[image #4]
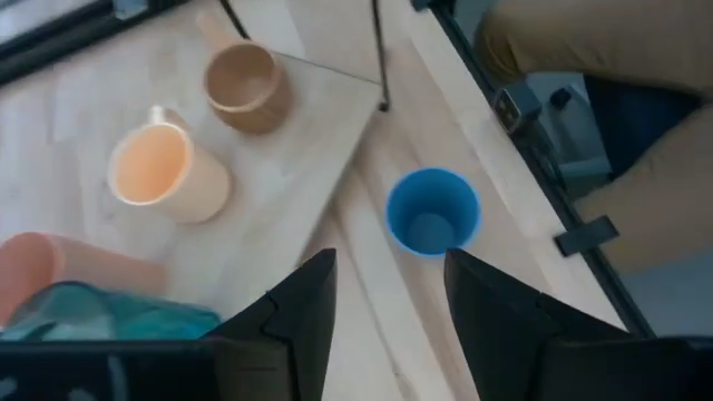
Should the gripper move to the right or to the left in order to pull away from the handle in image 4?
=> Right.
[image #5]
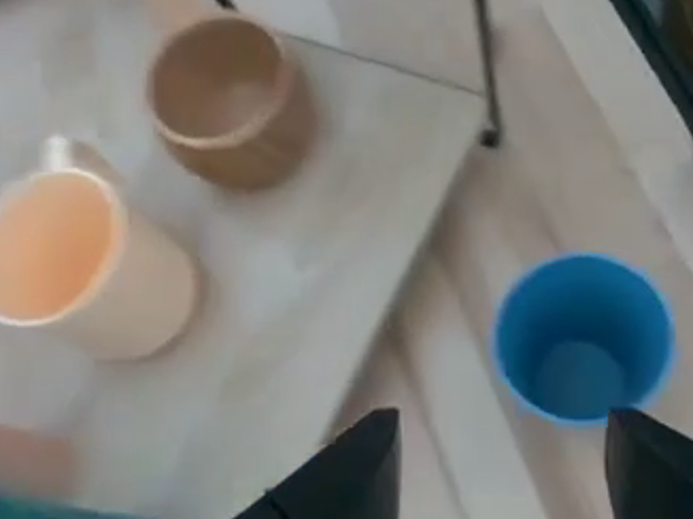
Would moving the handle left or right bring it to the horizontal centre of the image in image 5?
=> Right.
